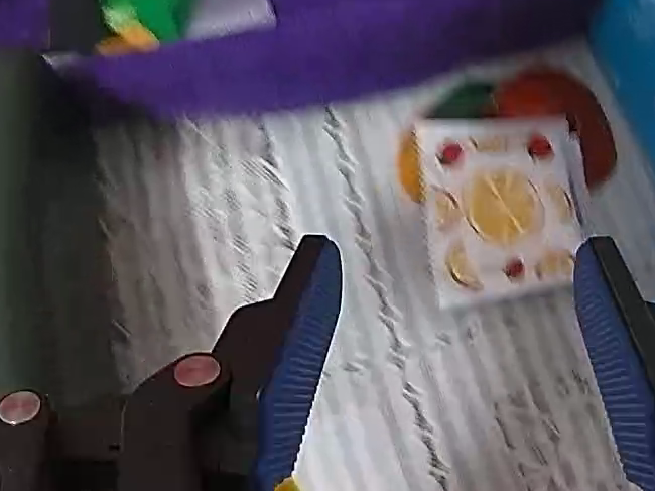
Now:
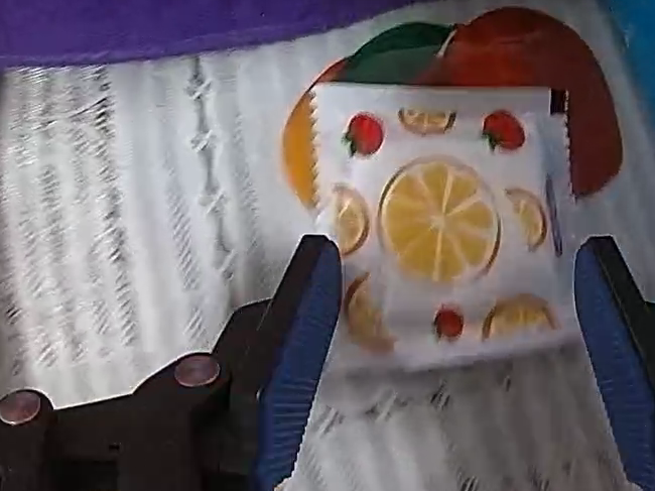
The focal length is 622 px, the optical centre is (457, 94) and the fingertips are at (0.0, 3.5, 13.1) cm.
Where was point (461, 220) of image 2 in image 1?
[517, 205]
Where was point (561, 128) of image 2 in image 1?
[576, 144]
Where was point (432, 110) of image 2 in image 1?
[492, 135]
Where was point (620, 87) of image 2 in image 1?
[612, 113]
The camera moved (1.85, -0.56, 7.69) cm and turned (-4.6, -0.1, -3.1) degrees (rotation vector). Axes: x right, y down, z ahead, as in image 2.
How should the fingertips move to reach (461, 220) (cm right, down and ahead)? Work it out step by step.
In image 1: (517, 205)
Lens distortion: small
Without the rotation = (517, 205) rotated by (4.6, 0.1, 3.1) degrees = (513, 157)
Shift in y = 157 - 220 = -63 px
Pixels from centre = 157 - 94 = 63 px
Depth = (focal length * move down - pixels from centre * move ahead) / shift = (622 * (-0.56) - 63 * 7.69) / (-63) = (-348.32 - 484.47) / (-63) = -832.79 / (-63) = 13.2 cm
Right of the camera = (x - centre x) * depth / focal length = (461 - 457) * 13.2 / 622 = 0.1 cm
Down from the camera = (y - centre y) * depth / focal length = (220 - 94) * 13.2 / 622 = 2.7 cm
From the fingertips = (right, down, depth) - fingertips = (0.1, 2.7, 13.2) - (0.0, 3.5, 13.1) = (0.1, -0.8, 0.1) cm
Between the fingers? yes
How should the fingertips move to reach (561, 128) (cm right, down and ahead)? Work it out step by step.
In image 1: (576, 144)
Lens distortion: too large to triangulate
Depth by eye ~ 15.3 cm
Right of the camera = (x - centre x) * depth / focal length = (561 - 457) * 15.3 / 622 = 2.6 cm
Down from the camera = (y - centre y) * depth / focal length = (128 - 94) * 15.3 / 622 = 0.8 cm
From the fingertips = (right, down, depth) - fingertips = (2.6, 0.8, 15.3) - (0.0, 3.5, 13.1) = (2.6, -2.7, 2.2) cm
Between the fingers? no
